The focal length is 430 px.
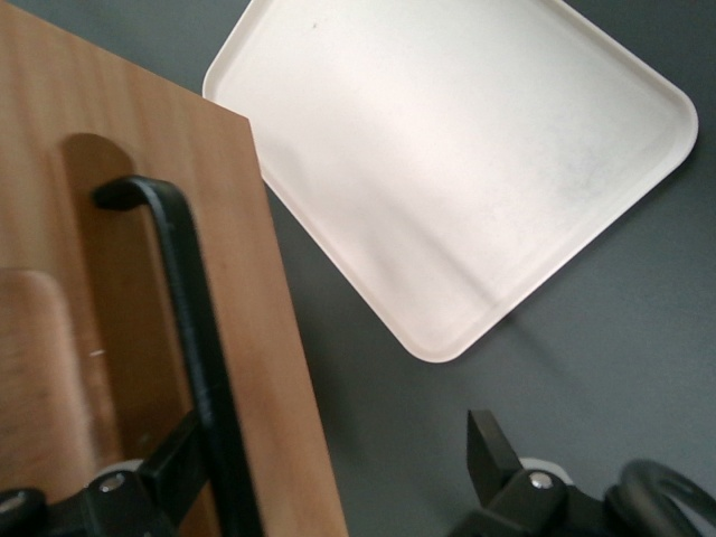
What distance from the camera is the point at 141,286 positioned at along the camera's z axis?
163 mm

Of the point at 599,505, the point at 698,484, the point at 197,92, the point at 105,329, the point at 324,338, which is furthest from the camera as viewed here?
the point at 197,92

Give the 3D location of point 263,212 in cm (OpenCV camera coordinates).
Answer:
(-5.6, -3.2, 24.4)

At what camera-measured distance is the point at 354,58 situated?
0.383 m

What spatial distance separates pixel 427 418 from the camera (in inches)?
14.67

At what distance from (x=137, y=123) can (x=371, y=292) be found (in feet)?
0.802

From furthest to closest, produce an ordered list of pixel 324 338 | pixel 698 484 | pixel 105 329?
pixel 324 338, pixel 698 484, pixel 105 329

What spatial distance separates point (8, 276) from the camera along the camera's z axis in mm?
135

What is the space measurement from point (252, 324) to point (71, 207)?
90 millimetres

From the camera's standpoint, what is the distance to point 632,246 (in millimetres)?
303

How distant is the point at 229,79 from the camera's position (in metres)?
0.442

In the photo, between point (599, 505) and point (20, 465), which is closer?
point (599, 505)

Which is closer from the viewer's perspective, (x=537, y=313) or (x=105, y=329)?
(x=105, y=329)

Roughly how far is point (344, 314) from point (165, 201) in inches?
10.80

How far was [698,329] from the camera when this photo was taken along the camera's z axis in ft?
0.948

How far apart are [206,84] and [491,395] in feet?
1.345

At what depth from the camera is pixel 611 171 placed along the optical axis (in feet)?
1.001

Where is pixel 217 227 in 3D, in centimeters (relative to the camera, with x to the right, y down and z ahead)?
(-7.0, -2.0, 20.8)

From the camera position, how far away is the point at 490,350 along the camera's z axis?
0.348 meters

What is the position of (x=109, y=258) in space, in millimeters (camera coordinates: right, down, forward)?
(-92, -4, 155)

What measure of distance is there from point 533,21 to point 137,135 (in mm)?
294

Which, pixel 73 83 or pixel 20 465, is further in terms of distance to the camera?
pixel 73 83

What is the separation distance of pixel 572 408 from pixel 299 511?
8.96 inches
